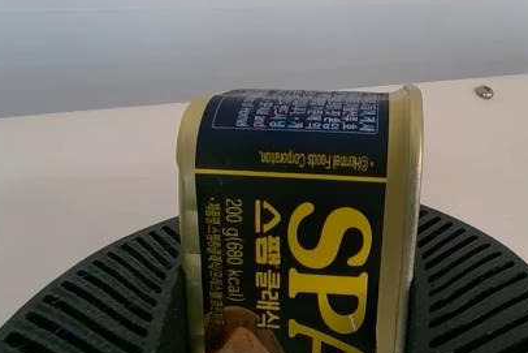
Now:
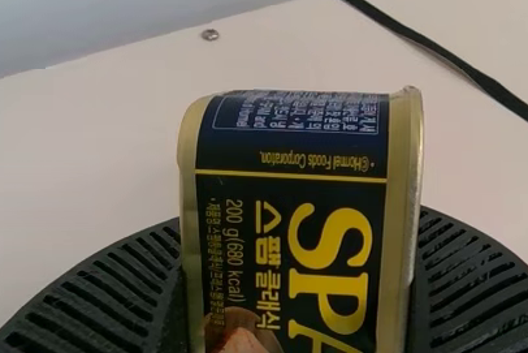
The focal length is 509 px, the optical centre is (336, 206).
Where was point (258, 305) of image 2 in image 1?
moved
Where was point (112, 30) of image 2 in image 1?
[379, 63]
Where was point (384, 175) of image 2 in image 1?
moved
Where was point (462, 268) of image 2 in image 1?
on the gripper
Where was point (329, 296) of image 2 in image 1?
moved
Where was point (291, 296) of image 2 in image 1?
moved
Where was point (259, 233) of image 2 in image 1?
moved
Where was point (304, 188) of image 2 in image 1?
moved
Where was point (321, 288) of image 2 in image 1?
moved
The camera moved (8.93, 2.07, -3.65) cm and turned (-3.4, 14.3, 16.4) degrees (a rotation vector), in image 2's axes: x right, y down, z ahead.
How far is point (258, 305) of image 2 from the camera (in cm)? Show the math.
In image 1: it moved, so can't triangulate
Estimated depth ≈ 10.5 cm
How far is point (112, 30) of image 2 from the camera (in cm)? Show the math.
In image 1: (379, 63)
Lens distortion: small
With the camera's turn undone = (379, 63) rotated by (3.4, -14.3, -16.4) degrees = (204, 39)
Parallax in x = 204 - 112 = 92 px
Pixels from centre = 204 - 336 = -132 px
Depth = (focal length × move right - pixels from centre × move ahead) / parallax = (509 × 8.93 - (-132) × (-3.65)) / 92 = (4545.37 - 481.8) / 92 = 4063.57 / 92 = 44.2 cm
